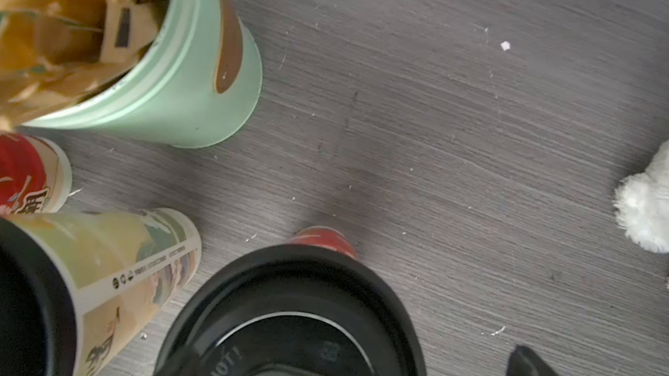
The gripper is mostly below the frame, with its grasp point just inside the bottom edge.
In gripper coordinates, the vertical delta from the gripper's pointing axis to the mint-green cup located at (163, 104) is 0.028 meters up.
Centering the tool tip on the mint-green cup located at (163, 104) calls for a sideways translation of 0.088 meters left.
